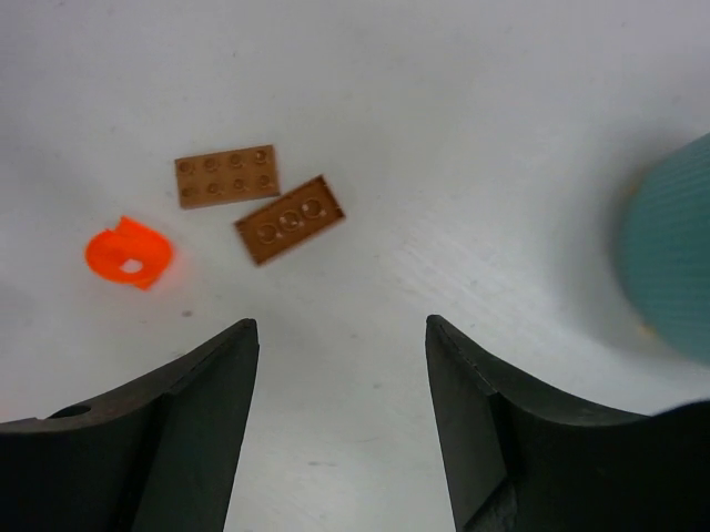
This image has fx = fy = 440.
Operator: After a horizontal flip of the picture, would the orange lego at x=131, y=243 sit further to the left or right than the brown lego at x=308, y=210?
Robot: right
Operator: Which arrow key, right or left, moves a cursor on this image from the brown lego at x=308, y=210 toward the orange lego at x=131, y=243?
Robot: left
